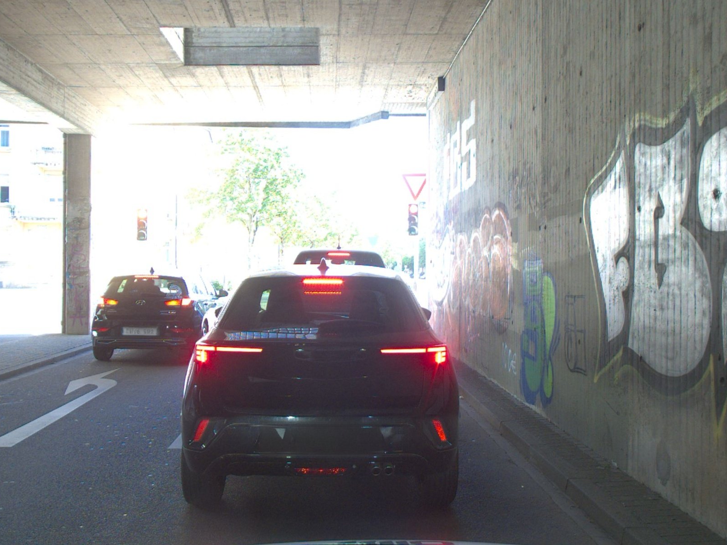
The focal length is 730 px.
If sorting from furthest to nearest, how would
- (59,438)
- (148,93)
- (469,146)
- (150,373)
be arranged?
(148,93), (469,146), (150,373), (59,438)

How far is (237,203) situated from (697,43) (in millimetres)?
51067

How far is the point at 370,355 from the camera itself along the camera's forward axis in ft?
13.7

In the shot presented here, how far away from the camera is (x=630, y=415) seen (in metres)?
5.42

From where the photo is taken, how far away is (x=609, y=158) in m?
5.76

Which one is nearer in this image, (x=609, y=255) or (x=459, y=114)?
(x=609, y=255)

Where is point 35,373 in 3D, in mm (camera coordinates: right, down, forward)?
(-4658, 1368, 10370)

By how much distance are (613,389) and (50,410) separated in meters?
5.69

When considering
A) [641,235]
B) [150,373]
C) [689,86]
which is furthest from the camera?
[150,373]

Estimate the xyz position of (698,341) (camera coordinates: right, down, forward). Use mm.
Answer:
(2009, 395, 4419)

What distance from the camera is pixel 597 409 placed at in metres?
6.06

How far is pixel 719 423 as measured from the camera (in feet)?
13.7

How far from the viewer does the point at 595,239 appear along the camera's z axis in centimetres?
614

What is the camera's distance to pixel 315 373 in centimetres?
433

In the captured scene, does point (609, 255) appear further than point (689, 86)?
Yes

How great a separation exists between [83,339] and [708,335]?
12398 mm

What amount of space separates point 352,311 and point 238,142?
5104 centimetres

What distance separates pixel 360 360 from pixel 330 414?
13.5 inches

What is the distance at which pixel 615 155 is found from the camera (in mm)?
5688

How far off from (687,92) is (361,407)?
8.97 feet

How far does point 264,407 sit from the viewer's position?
4193 millimetres

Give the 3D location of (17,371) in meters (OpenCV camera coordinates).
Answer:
(-4.81, 1.32, 10.18)
